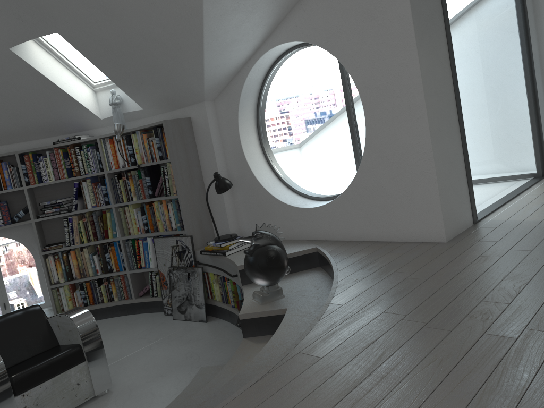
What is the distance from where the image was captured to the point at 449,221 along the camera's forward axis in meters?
3.49

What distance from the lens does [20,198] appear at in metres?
5.45

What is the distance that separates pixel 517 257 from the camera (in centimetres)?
284

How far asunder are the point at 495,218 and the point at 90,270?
4.25m

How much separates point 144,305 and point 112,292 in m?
0.42

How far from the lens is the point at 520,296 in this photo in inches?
89.8

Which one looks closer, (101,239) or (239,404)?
(239,404)

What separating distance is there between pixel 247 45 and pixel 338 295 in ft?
7.95

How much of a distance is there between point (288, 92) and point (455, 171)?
3112cm

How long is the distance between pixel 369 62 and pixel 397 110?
16.7 inches

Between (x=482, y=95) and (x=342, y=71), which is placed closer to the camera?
(x=342, y=71)

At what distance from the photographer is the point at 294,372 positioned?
196 centimetres

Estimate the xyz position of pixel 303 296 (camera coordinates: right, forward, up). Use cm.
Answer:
(23, 338, -76)

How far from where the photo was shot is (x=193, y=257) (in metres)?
4.81

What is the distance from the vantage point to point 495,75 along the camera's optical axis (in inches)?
978

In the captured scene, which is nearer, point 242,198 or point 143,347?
point 143,347

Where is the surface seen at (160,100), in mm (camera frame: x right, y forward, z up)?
(-1177, 4956, 939)

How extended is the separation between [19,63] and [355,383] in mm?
4285

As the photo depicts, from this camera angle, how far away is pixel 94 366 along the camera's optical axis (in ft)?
11.5

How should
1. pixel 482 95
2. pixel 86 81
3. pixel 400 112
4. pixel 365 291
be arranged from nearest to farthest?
pixel 365 291, pixel 400 112, pixel 86 81, pixel 482 95

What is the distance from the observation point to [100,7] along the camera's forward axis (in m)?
3.62

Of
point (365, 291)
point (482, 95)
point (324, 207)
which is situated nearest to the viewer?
point (365, 291)

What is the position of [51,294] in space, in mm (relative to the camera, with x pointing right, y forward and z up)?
(-2485, 5314, -1182)
